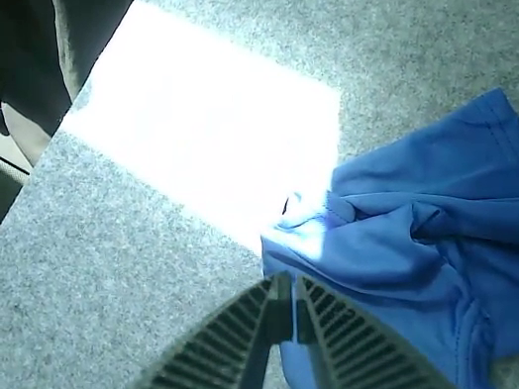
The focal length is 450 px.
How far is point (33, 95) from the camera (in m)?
0.603
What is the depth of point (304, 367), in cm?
27.4
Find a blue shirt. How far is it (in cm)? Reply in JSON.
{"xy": [466, 242], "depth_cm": 28.0}
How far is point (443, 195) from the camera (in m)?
0.294
